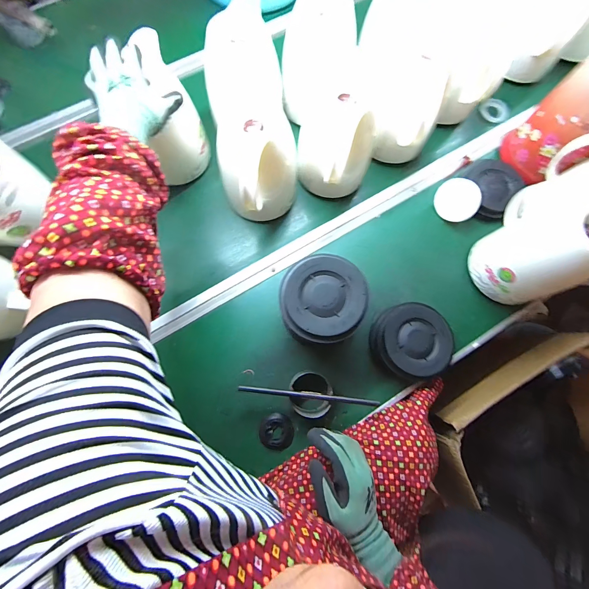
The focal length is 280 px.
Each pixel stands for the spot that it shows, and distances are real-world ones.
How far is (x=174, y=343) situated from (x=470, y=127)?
2.911ft

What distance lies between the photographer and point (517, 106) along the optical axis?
2.566 ft

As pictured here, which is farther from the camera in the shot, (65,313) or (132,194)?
(132,194)

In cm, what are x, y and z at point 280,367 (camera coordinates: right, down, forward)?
(-2.7, 14.3, 56.0)

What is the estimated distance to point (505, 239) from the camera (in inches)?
21.76

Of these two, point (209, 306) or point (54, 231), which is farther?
point (209, 306)

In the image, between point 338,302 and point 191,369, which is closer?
point 338,302

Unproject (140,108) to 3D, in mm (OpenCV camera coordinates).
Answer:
(-211, -254, 389)

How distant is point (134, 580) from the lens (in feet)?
0.460

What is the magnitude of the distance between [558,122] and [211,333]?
80.5 cm

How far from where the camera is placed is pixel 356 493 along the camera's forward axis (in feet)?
1.224

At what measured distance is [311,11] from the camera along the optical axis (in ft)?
1.759

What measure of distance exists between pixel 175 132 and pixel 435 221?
1.862 feet

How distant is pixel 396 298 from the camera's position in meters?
0.591

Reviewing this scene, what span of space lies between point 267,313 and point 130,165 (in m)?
0.342

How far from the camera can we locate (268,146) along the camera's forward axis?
43.8 cm

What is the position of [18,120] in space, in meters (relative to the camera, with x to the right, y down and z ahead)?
(-0.664, -0.420, 0.685)

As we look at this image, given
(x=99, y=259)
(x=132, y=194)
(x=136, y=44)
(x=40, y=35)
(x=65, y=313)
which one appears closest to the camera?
(x=65, y=313)

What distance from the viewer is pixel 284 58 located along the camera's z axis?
58.9 centimetres

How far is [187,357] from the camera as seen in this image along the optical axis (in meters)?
0.546

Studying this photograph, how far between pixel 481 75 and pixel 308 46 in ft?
1.144

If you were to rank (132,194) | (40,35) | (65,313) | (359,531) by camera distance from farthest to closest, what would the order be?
(40,35)
(359,531)
(132,194)
(65,313)

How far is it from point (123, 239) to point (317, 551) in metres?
0.359
